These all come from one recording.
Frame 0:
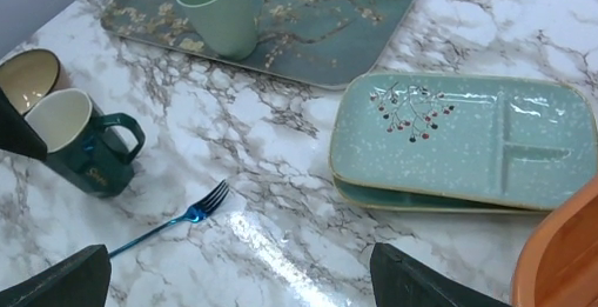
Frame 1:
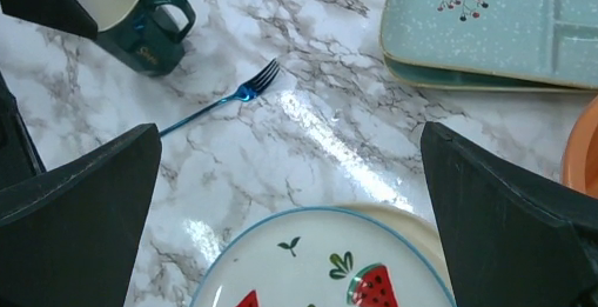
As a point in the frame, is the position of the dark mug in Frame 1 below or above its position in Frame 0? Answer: above
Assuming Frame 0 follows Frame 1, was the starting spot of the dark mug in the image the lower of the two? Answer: no
